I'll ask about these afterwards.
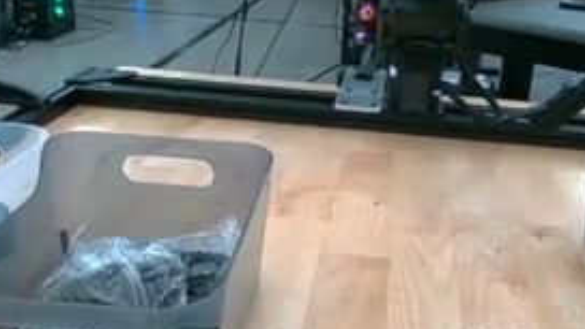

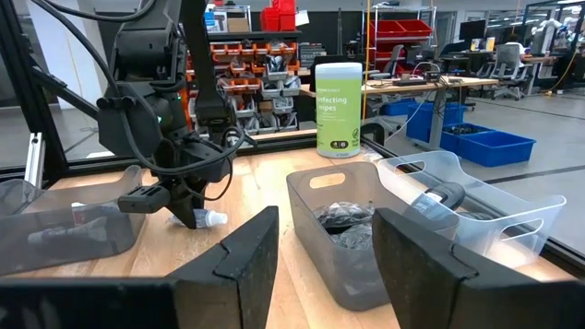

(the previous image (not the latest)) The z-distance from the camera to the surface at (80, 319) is 28.5 cm.
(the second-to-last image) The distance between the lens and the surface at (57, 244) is 46.0 cm.
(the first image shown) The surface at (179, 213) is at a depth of 46.9 cm.
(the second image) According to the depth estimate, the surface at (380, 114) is 366.9 cm from the camera.
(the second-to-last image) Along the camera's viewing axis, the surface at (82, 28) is 404.1 cm out.
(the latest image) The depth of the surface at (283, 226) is 43.8 cm.
